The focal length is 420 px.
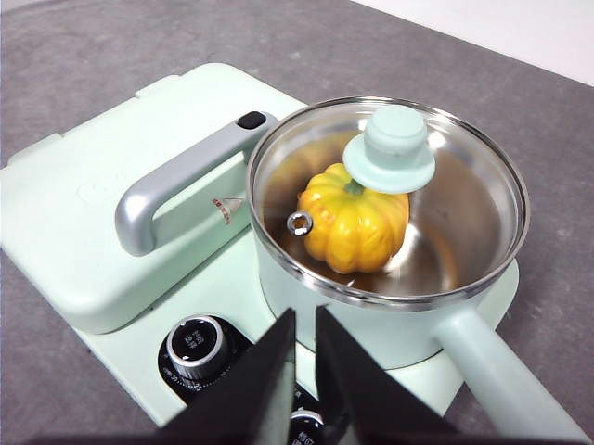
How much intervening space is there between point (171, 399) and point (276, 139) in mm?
170

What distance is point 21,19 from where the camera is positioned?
2.214 feet

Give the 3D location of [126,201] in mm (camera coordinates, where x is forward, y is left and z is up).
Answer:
(256, 108, 12)

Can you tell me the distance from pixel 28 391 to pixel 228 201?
20.1 cm

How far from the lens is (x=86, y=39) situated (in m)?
0.631

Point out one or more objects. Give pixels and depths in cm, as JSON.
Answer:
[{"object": "small steamer", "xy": [371, 329], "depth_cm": 21.9}, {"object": "silver handle", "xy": [176, 190], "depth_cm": 26.3}, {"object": "wide flat mint-green cover", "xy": [74, 232], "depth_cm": 28.4}, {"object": "lid", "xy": [390, 148], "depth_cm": 20.8}, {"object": "pumpkin", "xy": [353, 232], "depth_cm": 27.4}]

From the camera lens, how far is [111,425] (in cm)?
29.2

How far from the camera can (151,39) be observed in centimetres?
63.4

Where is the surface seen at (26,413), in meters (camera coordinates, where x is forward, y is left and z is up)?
(0.295, 0.196, -0.136)

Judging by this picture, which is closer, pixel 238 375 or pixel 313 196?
pixel 238 375

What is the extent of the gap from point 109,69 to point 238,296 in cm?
44.9

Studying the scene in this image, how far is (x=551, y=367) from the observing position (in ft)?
1.050

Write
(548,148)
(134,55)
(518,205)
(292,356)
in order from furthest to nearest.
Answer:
(134,55) > (548,148) > (518,205) > (292,356)

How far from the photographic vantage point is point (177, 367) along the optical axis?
9.68 inches

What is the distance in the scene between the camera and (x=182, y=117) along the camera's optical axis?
1.198 feet

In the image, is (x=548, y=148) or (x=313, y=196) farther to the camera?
(x=548, y=148)

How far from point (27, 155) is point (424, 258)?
0.321 meters

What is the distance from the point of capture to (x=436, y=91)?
555 mm
